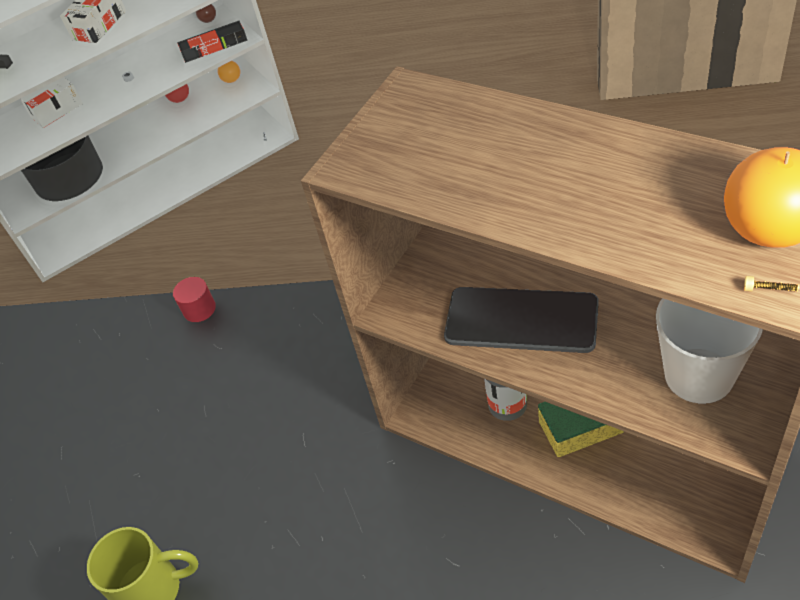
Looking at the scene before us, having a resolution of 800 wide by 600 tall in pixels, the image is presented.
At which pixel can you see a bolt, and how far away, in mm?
[767,285], 675 mm

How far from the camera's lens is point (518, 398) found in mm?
1107

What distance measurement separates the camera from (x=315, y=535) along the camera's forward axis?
108.8 cm

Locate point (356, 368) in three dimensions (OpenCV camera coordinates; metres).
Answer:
(-0.059, 0.093, 1.235)

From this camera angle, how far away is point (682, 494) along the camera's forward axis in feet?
3.42

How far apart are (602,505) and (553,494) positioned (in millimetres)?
57

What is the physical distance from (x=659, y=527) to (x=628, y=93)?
1861mm

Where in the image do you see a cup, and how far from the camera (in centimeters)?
(702, 341), 89.7 centimeters

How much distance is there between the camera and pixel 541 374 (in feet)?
3.01

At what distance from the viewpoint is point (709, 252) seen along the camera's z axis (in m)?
0.71

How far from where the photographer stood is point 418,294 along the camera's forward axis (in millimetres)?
1010

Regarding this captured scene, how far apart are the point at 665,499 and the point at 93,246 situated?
1971 millimetres

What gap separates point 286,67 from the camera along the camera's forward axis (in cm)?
300.3

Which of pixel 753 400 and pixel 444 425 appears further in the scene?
pixel 444 425

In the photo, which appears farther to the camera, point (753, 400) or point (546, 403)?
point (546, 403)

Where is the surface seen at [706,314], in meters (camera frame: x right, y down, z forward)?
(0.293, 0.014, 0.873)

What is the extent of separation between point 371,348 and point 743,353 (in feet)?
1.39

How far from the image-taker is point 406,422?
1159 millimetres

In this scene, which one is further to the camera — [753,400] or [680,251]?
[753,400]
